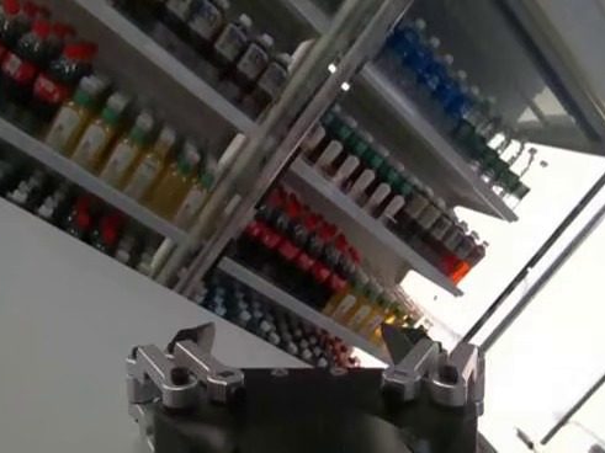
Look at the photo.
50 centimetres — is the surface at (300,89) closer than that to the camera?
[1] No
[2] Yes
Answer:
1
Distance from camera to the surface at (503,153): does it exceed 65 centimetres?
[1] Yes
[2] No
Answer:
1
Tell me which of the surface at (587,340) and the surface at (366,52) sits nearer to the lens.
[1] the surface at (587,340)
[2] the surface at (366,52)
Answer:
2
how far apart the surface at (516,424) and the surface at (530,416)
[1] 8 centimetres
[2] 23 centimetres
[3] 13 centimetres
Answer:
3
